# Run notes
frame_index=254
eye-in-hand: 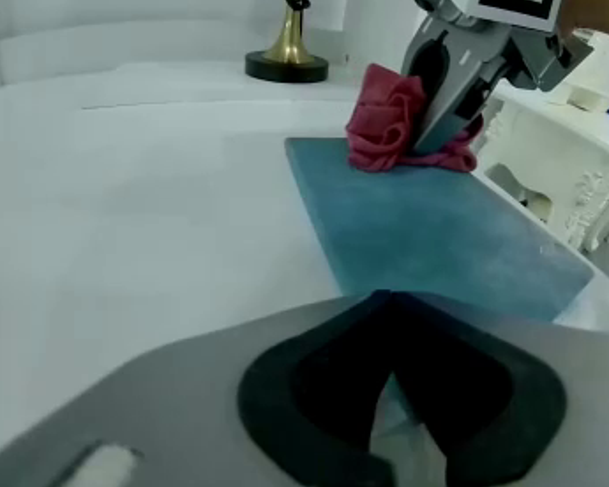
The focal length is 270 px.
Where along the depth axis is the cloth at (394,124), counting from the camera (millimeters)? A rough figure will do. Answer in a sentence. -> From the viewpoint of this photo, the cloth at (394,124) is 173 millimeters away.
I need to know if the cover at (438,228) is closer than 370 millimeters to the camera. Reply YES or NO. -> YES
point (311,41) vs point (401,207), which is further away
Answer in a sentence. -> Seen from the camera, of point (311,41) and point (401,207) the further one is point (311,41).
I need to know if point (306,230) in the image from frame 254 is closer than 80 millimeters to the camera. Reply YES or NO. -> NO
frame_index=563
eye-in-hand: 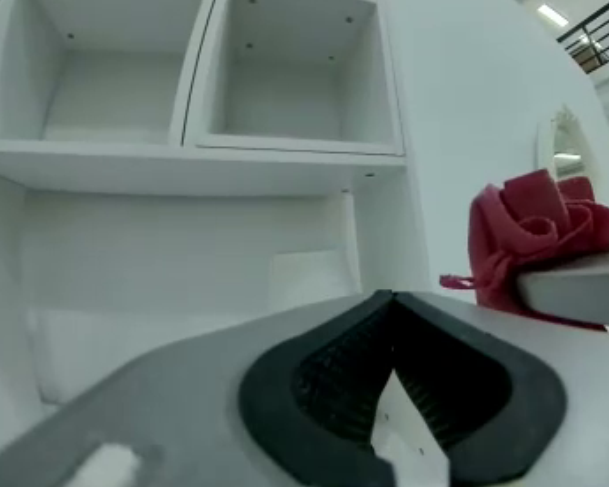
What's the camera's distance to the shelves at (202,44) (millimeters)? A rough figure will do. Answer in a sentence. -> The photo places the shelves at (202,44) at a depth of 286 millimeters.
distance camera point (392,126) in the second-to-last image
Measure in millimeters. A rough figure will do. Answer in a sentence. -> By my estimate, point (392,126) in the second-to-last image is 174 millimeters from the camera.
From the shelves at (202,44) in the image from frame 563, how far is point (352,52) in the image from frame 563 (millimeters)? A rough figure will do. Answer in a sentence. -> The shelves at (202,44) in the image from frame 563 and point (352,52) in the image from frame 563 are 322 millimeters apart.
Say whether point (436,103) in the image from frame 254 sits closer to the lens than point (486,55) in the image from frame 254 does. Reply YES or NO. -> NO
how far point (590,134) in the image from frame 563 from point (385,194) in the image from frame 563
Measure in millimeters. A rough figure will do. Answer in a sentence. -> The distance of point (590,134) in the image from frame 563 from point (385,194) in the image from frame 563 is about 1445 millimeters.
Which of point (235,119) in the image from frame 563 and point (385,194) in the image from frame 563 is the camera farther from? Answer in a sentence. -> Between point (235,119) in the image from frame 563 and point (385,194) in the image from frame 563, the more distant from the lens is point (235,119) in the image from frame 563.
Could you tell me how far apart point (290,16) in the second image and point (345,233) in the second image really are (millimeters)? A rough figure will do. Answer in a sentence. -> The estimated distance from point (345,233) in the second image to point (290,16) in the second image is 444 millimeters.
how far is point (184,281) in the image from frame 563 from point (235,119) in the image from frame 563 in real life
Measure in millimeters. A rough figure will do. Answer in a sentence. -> The distance of point (235,119) in the image from frame 563 from point (184,281) in the image from frame 563 is about 329 millimeters.
